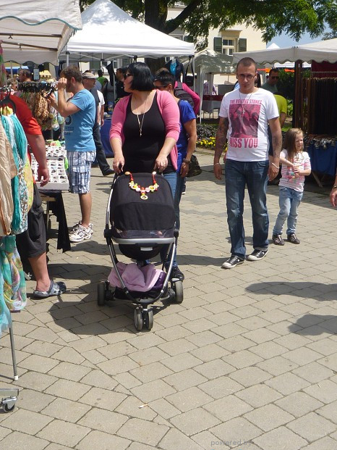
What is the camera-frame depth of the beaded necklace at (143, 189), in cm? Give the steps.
Edge pixels: (128, 185), (159, 185)
Physical size across the line of sight ≈ 24.0 cm
Size in the image = 159 - 128 = 31 px
Focal length ≈ 600 px
Depth = focal length · physical size / size in the image = 600 · 24.0 / 31 = 464.5 cm
